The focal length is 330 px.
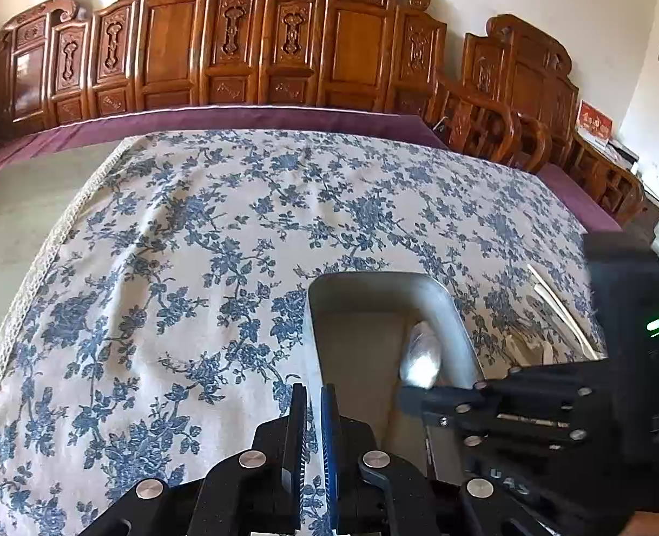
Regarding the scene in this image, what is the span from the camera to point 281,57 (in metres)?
1.068

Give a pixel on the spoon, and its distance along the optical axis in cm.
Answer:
(419,358), 18.9 cm

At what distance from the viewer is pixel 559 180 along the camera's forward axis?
113.1 centimetres

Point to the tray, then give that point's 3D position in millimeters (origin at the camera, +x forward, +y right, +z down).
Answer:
[445,306], at (276, 101, 32)

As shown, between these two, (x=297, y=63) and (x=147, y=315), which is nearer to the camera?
(x=147, y=315)

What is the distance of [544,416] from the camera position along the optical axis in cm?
14.6

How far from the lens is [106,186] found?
41.8 centimetres

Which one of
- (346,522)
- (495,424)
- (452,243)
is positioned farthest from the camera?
(452,243)

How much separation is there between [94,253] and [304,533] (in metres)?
0.358

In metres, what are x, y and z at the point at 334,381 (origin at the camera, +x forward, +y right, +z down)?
(0.255, 0.005, 0.090)

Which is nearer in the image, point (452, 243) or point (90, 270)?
point (90, 270)

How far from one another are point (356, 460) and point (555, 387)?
138 millimetres

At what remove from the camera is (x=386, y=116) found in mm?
1172

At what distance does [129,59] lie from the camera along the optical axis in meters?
0.945

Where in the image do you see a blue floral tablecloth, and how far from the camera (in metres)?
(207, 247), 0.347 metres

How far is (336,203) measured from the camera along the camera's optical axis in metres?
0.450

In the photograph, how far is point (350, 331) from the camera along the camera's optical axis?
29.4 cm

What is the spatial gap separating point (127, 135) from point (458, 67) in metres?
1.310

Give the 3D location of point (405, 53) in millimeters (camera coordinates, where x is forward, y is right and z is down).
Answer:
(1108, 307, -864)

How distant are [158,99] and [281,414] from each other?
1.299 metres
